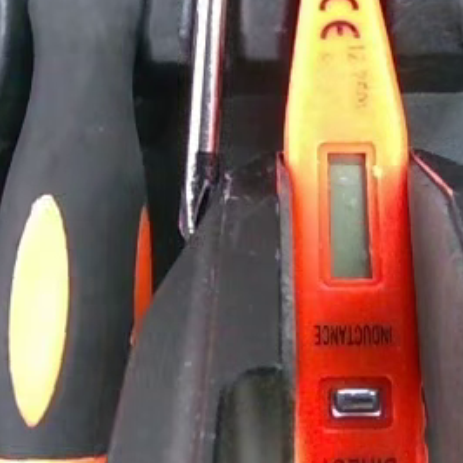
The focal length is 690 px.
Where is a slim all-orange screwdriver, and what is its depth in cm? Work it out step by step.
Pixel: (336, 227)
Endpoints: (284, 157), (408, 154)
Span in the image = sqrt((408 - 284)^2 + (157 - 154)^2) = 124 px
Actual span ≈ 1.6 cm
Distance from the camera = focal length * actual span / span in the image = 690 * 1.6 / 124 = 8.9 cm
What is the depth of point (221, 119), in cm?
10.3
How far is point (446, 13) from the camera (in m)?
0.100
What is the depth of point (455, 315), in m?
0.068
